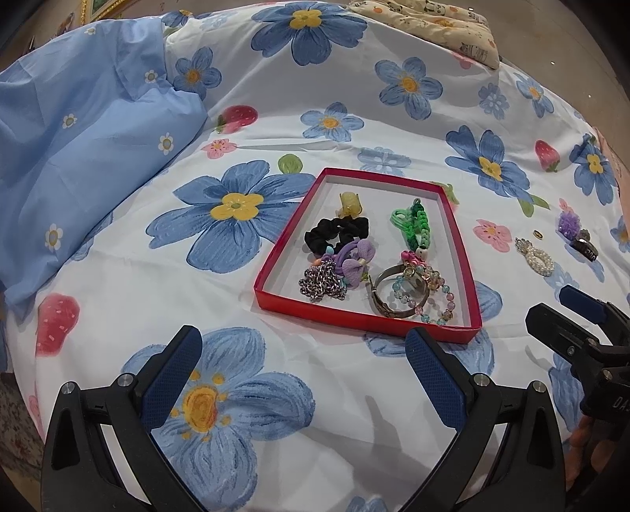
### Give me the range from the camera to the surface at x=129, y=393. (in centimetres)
The camera is 5.6 cm from the surface at x=129, y=393.

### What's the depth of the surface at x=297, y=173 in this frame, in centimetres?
Close to 42.5 cm.

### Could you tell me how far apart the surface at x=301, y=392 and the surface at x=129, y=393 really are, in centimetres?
About 9.6 cm, straight-line.

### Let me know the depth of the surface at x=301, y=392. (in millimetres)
Approximately 127 mm.

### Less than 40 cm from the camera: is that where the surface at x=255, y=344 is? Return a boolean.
True

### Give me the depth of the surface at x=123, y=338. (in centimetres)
Looks like 18.2 cm.

